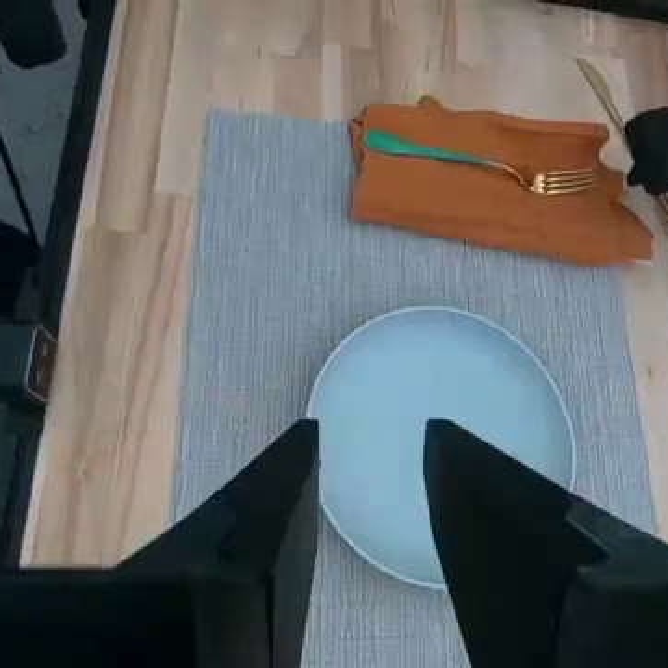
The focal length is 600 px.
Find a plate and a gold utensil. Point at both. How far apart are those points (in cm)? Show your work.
Plate: pixel (431, 362), depth ≈ 45.8 cm
Gold utensil: pixel (596, 80), depth ≈ 58.9 cm
Gap in the image plane ≈ 33.3 cm
Depth gap = 58.9 − 45.8 = 13.1 cm
Total distance = √(gap in the image plane² + depth gap²) = √(33.3² + 13.1²) = 35.8 cm
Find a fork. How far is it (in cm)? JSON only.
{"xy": [555, 182], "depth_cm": 50.7}
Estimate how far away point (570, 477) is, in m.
0.437
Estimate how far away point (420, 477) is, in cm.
43.1
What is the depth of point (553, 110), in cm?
56.7
